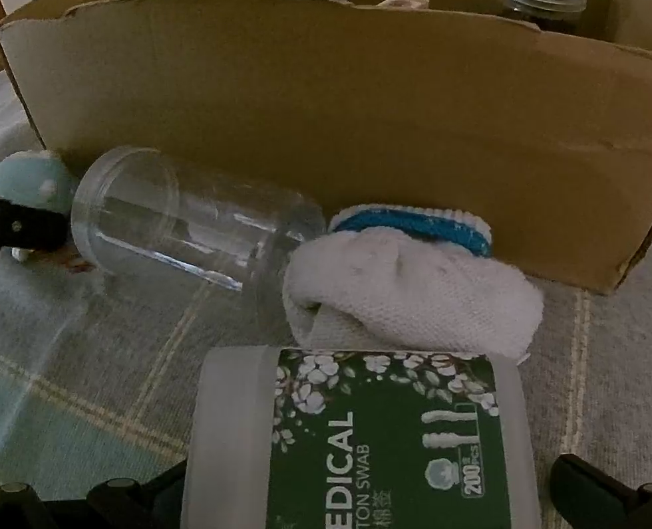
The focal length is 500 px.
The distance from the camera to the cotton swab tub @ <367, 464> comes out to 0.10 metres.
The distance from the camera to the surface at <285, 359> comes out to 0.12 metres.
The distance from the camera to the surface at <34, 70> comes out to 0.19 metres.
The distance from the camera to the cardboard box @ <343, 111> comes out to 0.16 metres.
The distance from the camera to the surface at <239, 20> comes out to 0.14 metres.
